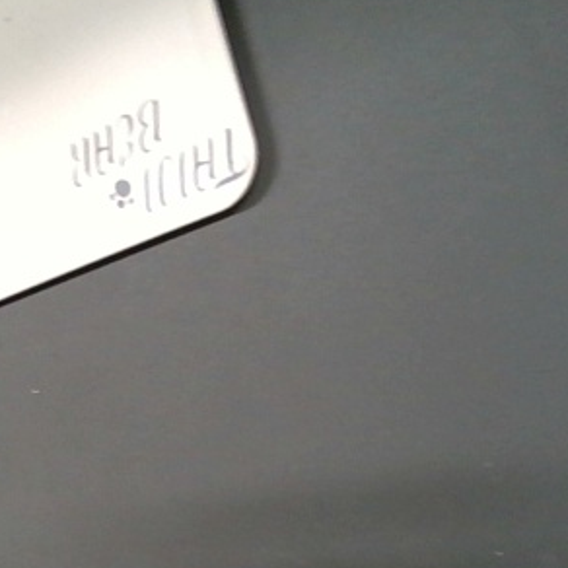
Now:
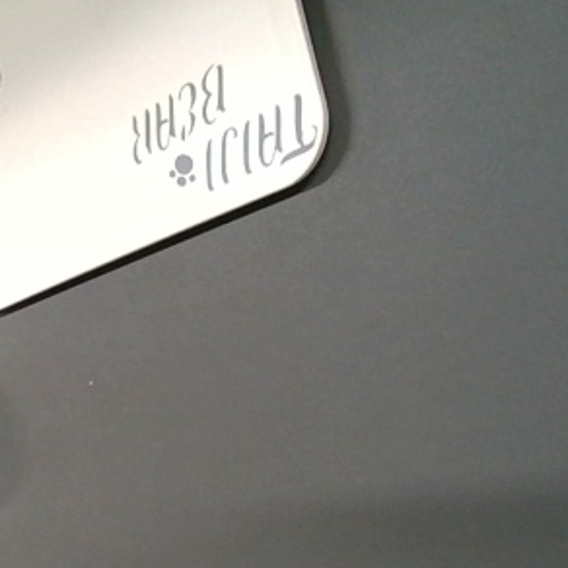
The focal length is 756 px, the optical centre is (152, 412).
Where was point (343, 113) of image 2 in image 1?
[269, 146]
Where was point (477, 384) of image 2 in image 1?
[393, 379]
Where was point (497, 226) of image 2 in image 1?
[405, 245]
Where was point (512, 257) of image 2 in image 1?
[418, 271]
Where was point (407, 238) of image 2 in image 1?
[329, 255]
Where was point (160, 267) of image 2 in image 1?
[102, 282]
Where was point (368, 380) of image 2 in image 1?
[299, 379]
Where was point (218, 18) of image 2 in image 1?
[152, 57]
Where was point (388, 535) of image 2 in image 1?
[321, 514]
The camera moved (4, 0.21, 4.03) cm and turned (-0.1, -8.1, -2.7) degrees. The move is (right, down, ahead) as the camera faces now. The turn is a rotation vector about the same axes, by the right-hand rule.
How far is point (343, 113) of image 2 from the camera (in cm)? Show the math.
Match in image 1: (269, 146)
Lens distortion: small
With the camera's turn undone = (269, 146) rotated by (0.1, 8.1, 2.7) degrees = (395, 144)
Disparity in x = 395 − 343 = 52 px
Pixels from centre = 395 − 152 = 243 px
Depth = (focal length × move right − pixels from centre × move ahead) / disparity = (756 × 4 − 243 × 4.03) / 52 = (3024 − 979.29) / 52 = 2044.71 / 52 = 39.3 cm
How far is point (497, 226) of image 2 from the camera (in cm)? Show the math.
Match in image 1: (405, 245)
Lens distortion: small
With the camera's turn undone = (405, 245) rotated by (0.1, 8.1, 2.7) degrees = (539, 249)
Disparity in x = 539 − 497 = 42 px
Pixels from centre = 539 − 152 = 387 px
Depth = (focal length × move right − pixels from centre × move ahead) / disparity = (756 × 4 − 387 × 4.03) / 42 = (3024 − 1559.61) / 42 = 1464.39 / 42 = 34.9 cm
